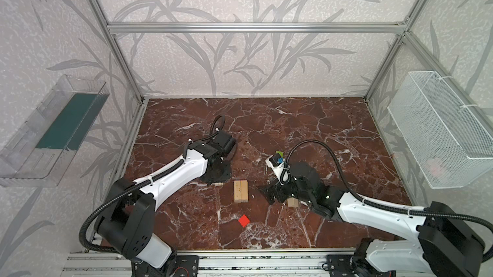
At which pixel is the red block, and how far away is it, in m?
(244, 220), 0.849 m
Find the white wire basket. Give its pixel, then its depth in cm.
(457, 156), 61.9 cm
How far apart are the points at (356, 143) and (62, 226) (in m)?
1.144
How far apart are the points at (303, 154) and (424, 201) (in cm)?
47.3
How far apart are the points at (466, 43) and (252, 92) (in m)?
0.837
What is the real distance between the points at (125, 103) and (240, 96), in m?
0.567
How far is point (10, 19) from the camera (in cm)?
58.9
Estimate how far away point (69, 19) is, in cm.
79.0
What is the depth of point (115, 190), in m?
0.455
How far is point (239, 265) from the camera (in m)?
0.767
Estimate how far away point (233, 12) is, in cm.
94.0
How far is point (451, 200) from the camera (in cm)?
79.2
